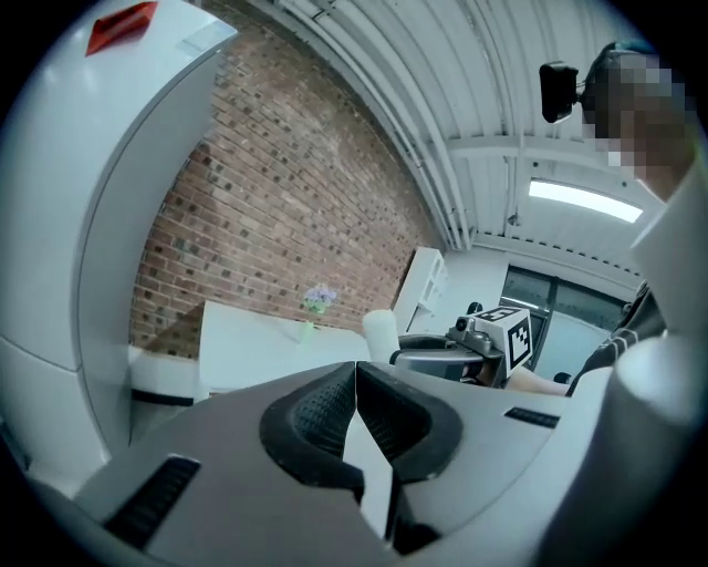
Estimate the camera's range to the surface at (224, 256).
788 mm
Need to know if the surface at (308, 169) is further from the camera than the surface at (347, 239).
no
Could you work out the distance between the surface at (208, 209) and the surface at (308, 169)?
664 mm
Distance of the surface at (229, 199) relative to the surface at (480, 145)?
2191 mm
